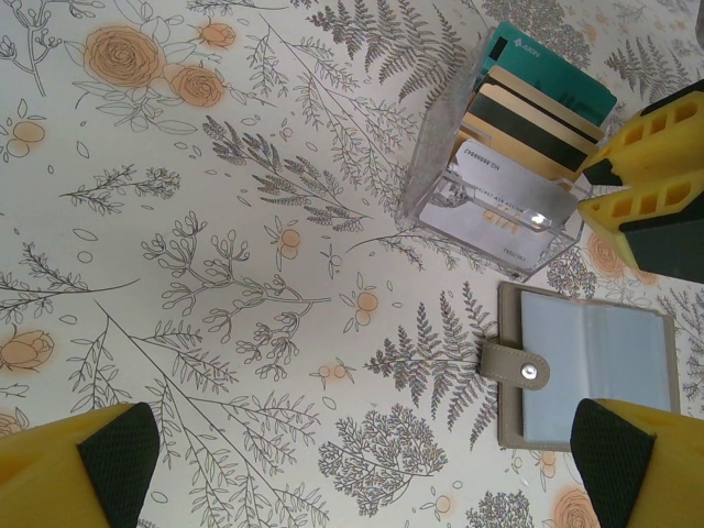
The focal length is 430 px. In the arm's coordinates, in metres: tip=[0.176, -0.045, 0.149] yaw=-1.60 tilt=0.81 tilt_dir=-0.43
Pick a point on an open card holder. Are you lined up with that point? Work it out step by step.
Open card holder: at (589, 380)
Where the gripper would land, going straight down: (259, 401)
Error right in the picture ≈ 0.217 m
Error up in the picture ≈ 0.009 m
Picture right, in the arm's axes = (cos(yaw), sin(yaw)) = (cos(-1.60), sin(-1.60)) = (-0.029, -1.000)
Picture up, in the arm's axes = (-sin(yaw), cos(yaw)) = (1.000, -0.029)
Move = error right · picture right + error up · picture up = 0.217 · (-0.029, -1.000) + 0.009 · (1.000, -0.029) = (0.003, -0.217) m
New position = tip + move = (0.176, -0.045) + (0.003, -0.217) = (0.179, -0.262) m
Distance to move = √(0.003² + (-0.217)²) = 0.217 m
Lined up (within 0.02 m)? 0.217 ≥ 0.02, so no
